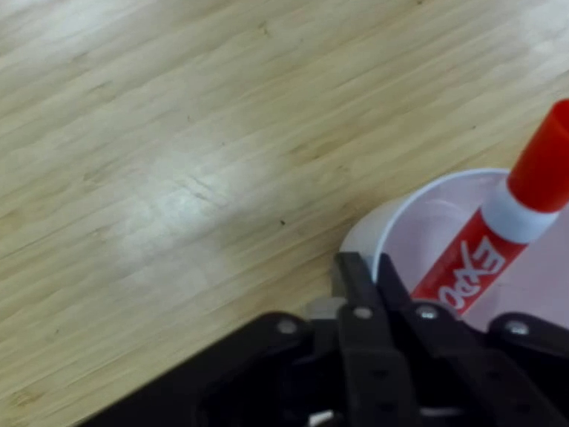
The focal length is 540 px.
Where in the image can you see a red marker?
[516,210]

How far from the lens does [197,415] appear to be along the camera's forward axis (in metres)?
0.092

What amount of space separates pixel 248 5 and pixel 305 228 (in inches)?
3.96

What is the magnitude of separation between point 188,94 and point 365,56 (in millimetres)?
79

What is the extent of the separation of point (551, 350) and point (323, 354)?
4.7 cm

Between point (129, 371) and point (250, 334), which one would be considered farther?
point (129, 371)

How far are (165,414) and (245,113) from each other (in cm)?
16.7

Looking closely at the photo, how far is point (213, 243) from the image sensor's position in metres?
0.239

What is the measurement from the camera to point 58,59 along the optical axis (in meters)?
0.236

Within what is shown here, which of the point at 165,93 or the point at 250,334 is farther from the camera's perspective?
the point at 165,93

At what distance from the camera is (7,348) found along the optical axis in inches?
9.21

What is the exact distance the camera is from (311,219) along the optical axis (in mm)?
241

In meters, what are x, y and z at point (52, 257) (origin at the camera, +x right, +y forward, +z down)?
(-0.102, 0.235, 0.019)

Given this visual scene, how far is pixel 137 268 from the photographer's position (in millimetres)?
237

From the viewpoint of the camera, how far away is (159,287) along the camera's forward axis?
0.237 m

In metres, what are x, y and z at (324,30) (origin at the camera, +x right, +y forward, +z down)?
(0.017, 0.241, -0.080)

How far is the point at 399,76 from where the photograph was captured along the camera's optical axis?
0.243 m

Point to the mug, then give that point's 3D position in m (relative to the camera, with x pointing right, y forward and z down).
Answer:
(542,295), at (0.094, 0.201, 0.030)

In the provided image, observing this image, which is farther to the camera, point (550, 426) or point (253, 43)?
point (253, 43)
